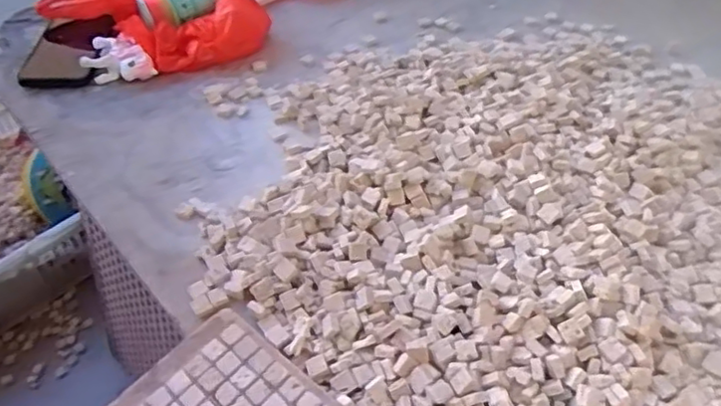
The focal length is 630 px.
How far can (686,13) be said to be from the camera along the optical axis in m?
0.905

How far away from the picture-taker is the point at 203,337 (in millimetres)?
515

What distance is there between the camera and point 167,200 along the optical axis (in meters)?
0.628

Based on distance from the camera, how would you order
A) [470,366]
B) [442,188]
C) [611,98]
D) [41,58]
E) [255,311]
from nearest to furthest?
[470,366], [255,311], [442,188], [611,98], [41,58]

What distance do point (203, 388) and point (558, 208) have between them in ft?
1.125

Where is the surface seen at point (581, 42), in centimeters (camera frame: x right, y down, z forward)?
(29.6, -21.5, 83.5)

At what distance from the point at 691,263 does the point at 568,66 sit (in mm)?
315

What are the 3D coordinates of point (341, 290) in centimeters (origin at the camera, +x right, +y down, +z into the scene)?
(-1.6, 7.3, 53.3)

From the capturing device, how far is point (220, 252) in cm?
57.7

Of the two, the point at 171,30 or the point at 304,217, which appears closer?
the point at 304,217

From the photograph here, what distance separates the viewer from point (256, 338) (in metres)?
0.510

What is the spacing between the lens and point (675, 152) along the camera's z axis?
0.644 meters

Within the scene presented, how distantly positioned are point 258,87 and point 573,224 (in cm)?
40.0

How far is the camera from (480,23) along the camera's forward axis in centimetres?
88.6

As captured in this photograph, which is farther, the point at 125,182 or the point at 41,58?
the point at 41,58

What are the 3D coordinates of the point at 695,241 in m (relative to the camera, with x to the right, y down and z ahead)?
(0.298, 0.034, 0.555)

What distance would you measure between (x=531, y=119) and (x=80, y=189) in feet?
1.537

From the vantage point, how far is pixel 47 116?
709 millimetres

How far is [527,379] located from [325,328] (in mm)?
159

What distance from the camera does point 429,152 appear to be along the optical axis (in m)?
0.650

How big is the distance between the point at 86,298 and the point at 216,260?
663 mm

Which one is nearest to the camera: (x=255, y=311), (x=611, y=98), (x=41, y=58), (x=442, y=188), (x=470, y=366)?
(x=470, y=366)

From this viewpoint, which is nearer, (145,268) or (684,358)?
(684,358)
